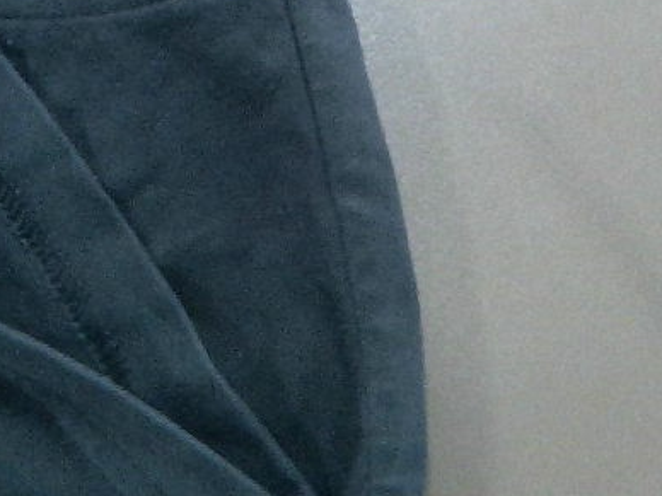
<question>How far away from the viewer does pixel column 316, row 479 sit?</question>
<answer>It's roughly 16.3 cm from the lens.</answer>
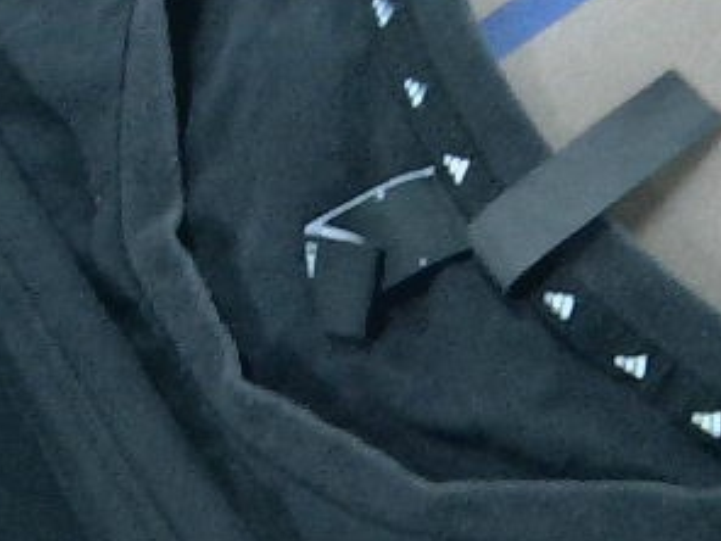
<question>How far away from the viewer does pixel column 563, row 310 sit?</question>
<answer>It's roughly 23.2 cm from the lens.</answer>
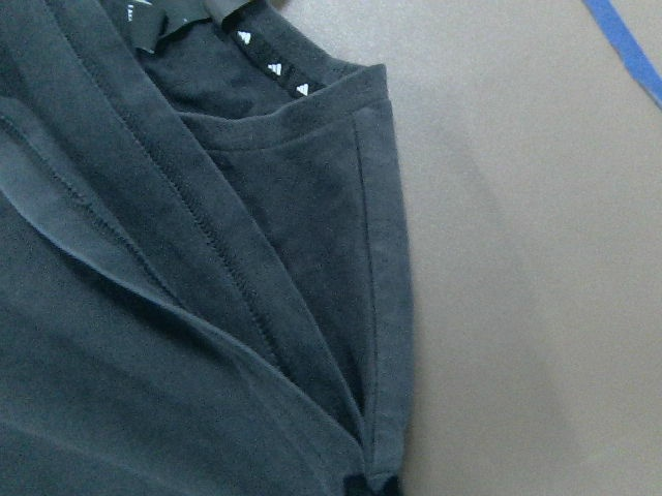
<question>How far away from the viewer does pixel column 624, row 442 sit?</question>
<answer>It's roughly 18.0 cm from the lens.</answer>
